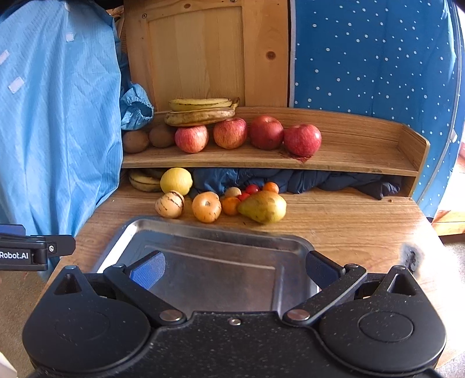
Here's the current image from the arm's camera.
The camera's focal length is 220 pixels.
The real width of the pear is roughly 6.5 centimeters.
Looking at the metal tray and the lemon, the camera sits closer to the metal tray.
From the lemon at (176, 179) to the orange at (230, 203) it is 11.3 centimeters.
